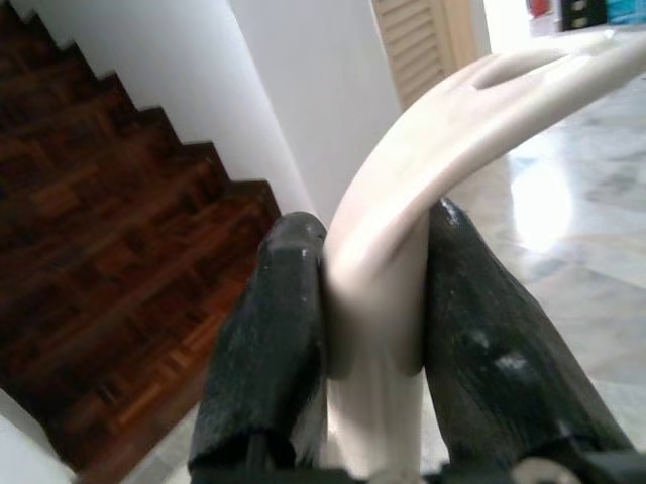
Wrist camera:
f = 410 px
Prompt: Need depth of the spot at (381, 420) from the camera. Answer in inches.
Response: Maybe 3.3 inches.

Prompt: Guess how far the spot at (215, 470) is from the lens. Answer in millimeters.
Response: 71 millimeters, roughly.

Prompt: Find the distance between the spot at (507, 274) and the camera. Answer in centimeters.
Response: That's 6.7 centimeters.

